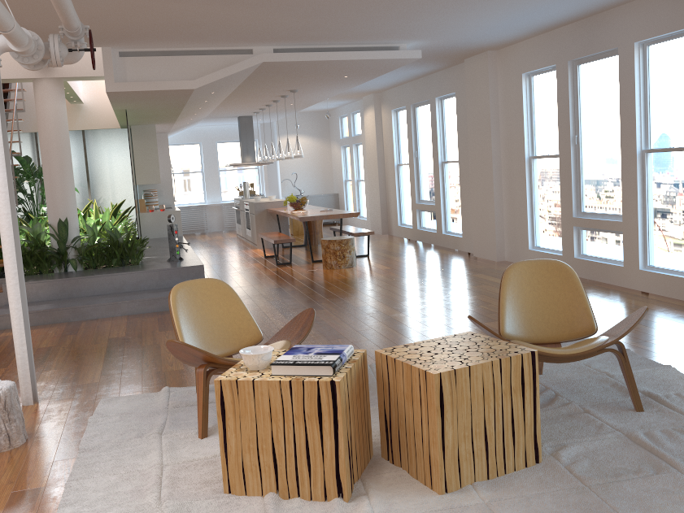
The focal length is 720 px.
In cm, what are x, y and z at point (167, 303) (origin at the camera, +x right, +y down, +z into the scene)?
(-181, 49, 753)

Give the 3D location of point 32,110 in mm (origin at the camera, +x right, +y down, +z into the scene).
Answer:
(-5153, -2424, 12032)

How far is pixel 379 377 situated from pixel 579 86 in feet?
17.8

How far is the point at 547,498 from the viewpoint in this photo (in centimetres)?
288

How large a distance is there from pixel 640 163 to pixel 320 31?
10.9ft

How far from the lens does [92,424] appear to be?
4.15m

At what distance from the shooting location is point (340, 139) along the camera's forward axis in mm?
16640

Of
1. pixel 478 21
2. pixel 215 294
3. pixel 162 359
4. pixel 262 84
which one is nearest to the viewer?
pixel 215 294

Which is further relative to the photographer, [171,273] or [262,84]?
[262,84]

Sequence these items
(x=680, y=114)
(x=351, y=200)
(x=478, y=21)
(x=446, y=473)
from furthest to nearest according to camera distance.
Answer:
(x=351, y=200) → (x=478, y=21) → (x=680, y=114) → (x=446, y=473)

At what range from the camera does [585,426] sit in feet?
11.8

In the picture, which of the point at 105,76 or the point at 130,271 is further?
the point at 130,271

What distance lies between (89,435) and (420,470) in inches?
76.0

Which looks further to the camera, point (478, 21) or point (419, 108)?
point (419, 108)

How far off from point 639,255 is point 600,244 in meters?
0.72

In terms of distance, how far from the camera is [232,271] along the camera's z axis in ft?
33.6

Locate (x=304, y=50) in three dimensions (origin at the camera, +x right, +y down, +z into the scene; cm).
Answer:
(-41, -226, 789)

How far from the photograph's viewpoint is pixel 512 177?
29.7ft

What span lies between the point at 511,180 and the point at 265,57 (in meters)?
3.49

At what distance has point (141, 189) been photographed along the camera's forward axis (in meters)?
14.5

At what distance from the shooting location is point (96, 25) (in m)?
6.17

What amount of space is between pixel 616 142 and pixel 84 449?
18.7ft

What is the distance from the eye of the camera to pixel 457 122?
10.5 metres
